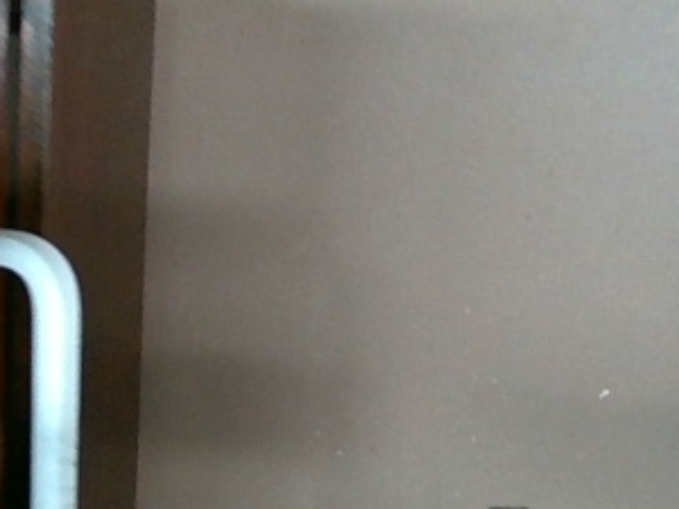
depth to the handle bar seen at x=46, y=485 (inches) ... 8.6
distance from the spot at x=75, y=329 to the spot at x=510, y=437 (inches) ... 8.1
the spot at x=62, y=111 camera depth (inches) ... 10.3
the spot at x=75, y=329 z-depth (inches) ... 8.7
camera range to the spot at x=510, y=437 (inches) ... 14.4
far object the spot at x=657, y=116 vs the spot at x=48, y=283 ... spot at x=657, y=116
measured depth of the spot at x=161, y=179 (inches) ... 14.4
